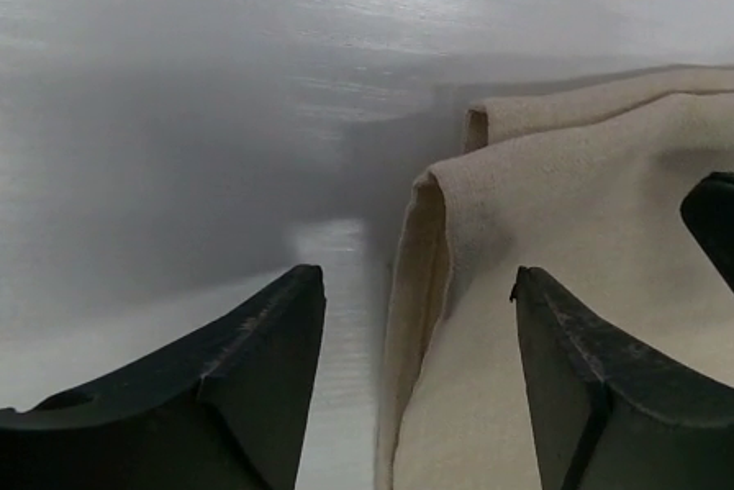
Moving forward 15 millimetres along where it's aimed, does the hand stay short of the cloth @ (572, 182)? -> yes
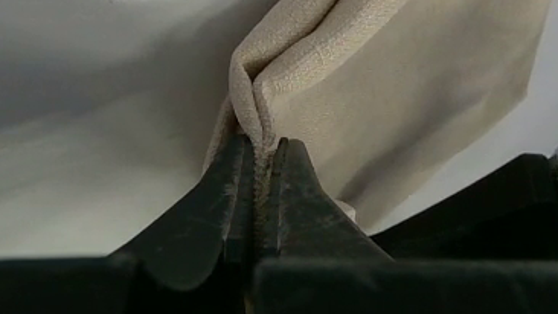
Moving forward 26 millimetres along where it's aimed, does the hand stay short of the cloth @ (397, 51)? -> yes
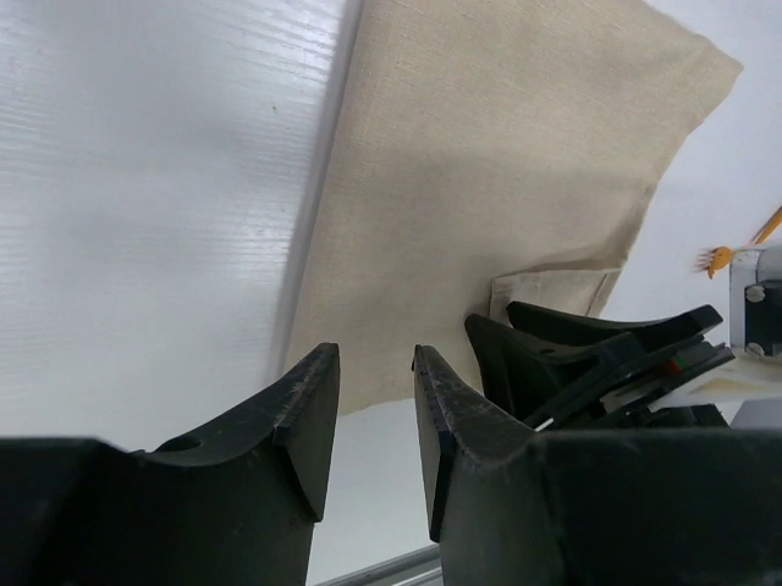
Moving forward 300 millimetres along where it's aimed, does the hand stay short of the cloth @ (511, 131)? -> no
